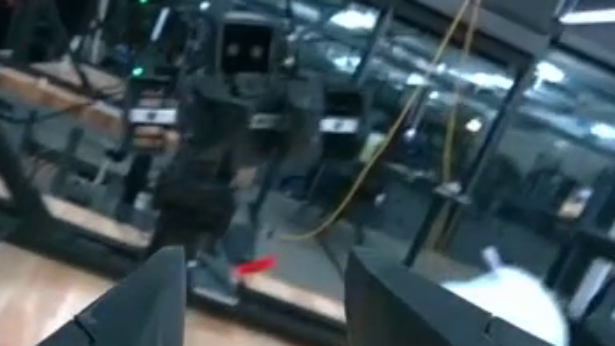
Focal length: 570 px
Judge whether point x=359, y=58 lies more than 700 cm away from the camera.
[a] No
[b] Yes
a

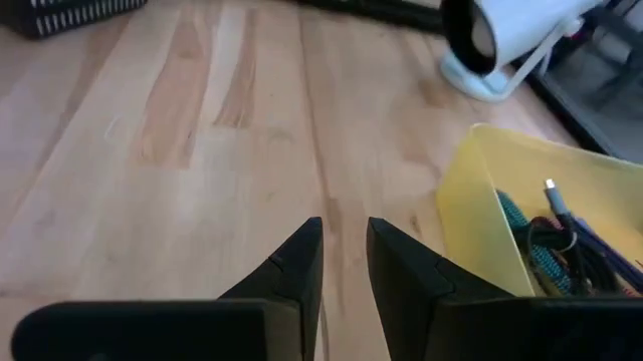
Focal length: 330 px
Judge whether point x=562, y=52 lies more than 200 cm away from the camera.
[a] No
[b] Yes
b

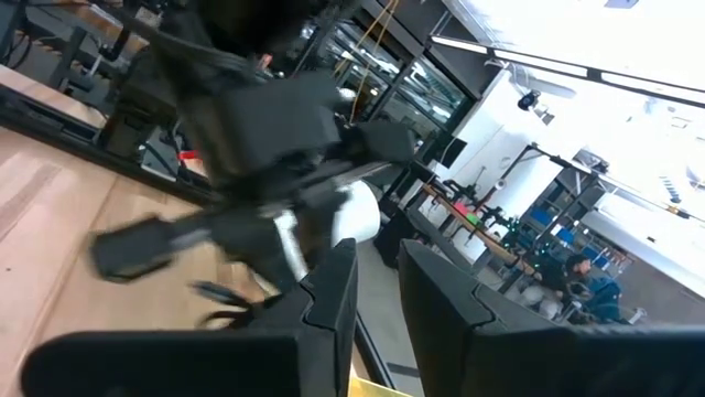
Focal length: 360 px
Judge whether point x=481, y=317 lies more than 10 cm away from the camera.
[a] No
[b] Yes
a

